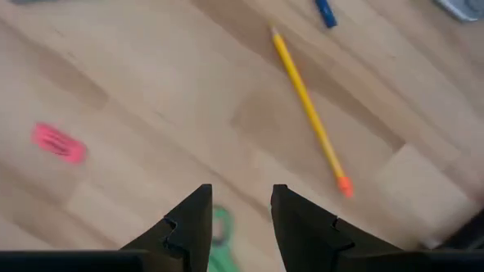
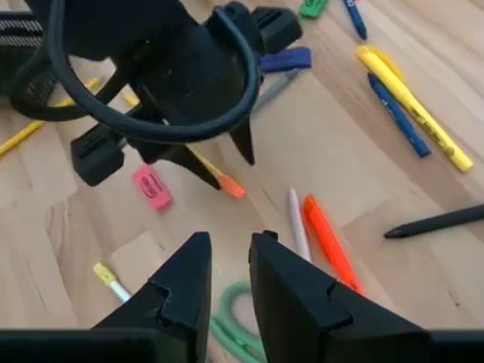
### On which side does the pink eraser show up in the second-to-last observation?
left

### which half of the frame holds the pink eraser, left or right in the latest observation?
left

